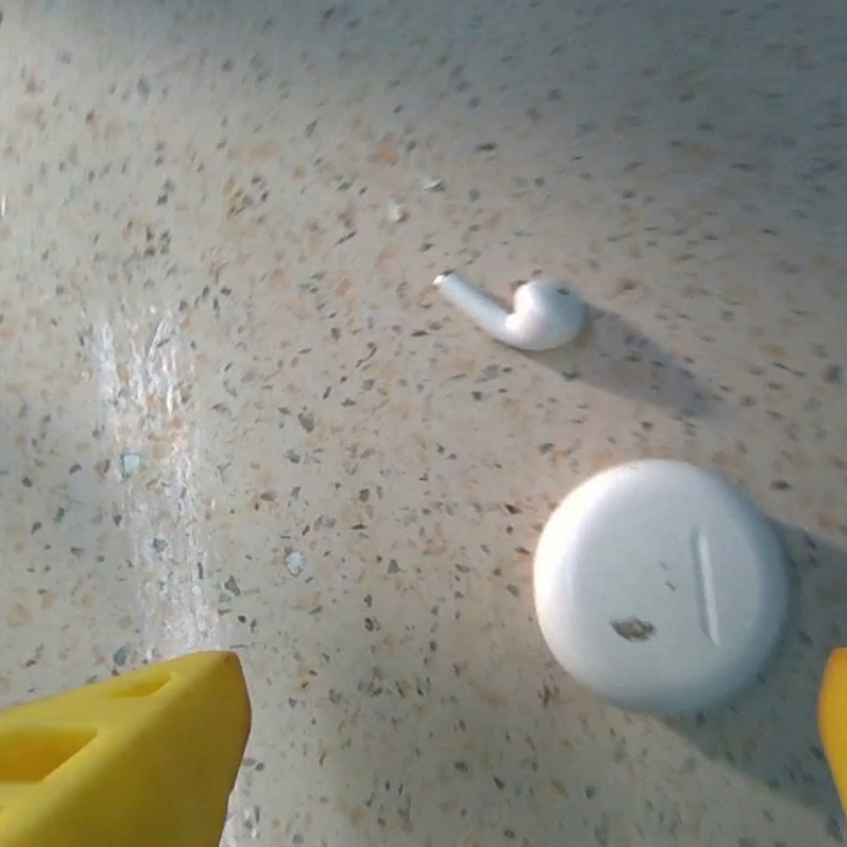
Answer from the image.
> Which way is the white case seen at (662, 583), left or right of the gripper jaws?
right
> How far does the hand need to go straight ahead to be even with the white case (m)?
0.034 m
